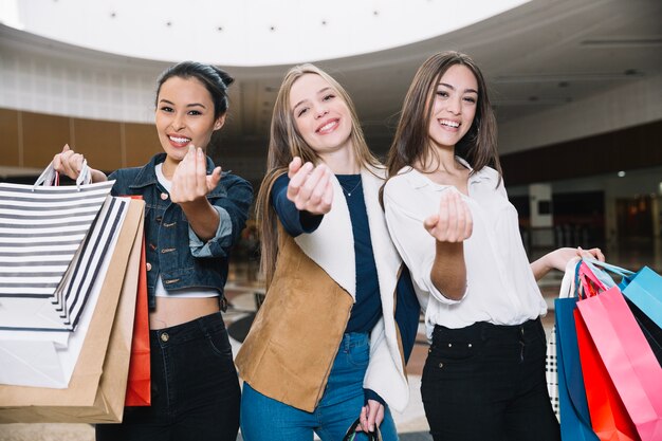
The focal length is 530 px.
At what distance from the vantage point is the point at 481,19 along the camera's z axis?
874 centimetres

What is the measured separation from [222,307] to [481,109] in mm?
924

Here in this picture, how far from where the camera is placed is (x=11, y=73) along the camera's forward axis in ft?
34.0

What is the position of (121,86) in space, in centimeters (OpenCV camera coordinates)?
(-470, -301, 1176)

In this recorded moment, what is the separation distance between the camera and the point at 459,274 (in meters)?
1.15

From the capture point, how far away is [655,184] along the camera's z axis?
22844 mm

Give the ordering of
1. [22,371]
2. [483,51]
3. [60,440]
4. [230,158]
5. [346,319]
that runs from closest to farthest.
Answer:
[22,371], [346,319], [60,440], [483,51], [230,158]

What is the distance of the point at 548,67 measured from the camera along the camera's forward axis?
11.5 metres

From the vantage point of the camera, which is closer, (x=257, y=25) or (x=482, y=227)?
(x=482, y=227)

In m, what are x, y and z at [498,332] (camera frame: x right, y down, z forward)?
(0.40, 0.27, 1.25)

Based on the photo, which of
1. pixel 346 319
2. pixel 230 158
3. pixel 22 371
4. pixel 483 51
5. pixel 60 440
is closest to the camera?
pixel 22 371

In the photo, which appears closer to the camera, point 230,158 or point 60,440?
point 60,440

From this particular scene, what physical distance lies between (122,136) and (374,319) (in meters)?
11.5

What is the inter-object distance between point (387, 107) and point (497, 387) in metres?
14.5

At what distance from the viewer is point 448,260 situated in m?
1.13

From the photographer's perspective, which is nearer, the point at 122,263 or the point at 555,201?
the point at 122,263

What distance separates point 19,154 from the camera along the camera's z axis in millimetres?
10289

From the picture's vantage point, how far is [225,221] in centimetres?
128

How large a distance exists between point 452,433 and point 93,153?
38.2 ft

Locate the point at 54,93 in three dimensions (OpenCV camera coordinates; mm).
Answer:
(-5759, -2643, 10938)

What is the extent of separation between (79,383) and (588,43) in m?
11.2

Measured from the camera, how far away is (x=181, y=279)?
130 centimetres

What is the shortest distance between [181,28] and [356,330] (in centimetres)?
1068
